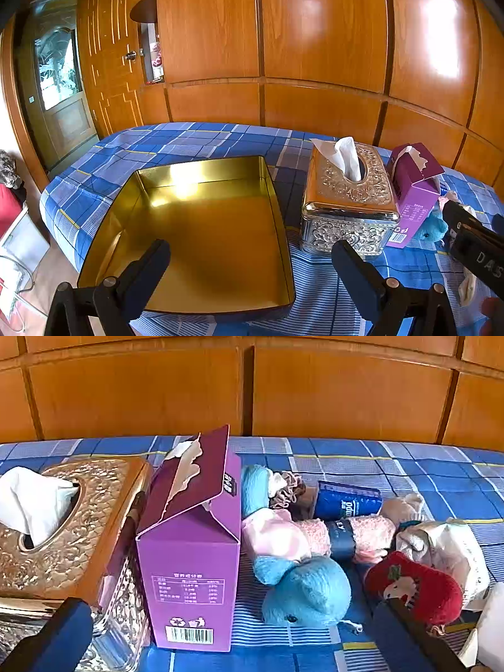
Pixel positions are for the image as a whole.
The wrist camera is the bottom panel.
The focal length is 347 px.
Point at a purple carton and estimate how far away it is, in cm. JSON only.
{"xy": [192, 555], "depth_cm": 19.7}
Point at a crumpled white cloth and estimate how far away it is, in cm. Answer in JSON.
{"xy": [447, 549], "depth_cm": 28.3}
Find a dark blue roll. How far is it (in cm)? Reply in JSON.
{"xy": [345, 502], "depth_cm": 34.9}
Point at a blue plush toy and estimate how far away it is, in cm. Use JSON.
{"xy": [307, 588], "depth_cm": 23.8}
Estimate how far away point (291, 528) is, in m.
0.275
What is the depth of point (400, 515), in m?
0.346
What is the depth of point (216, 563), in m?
0.200
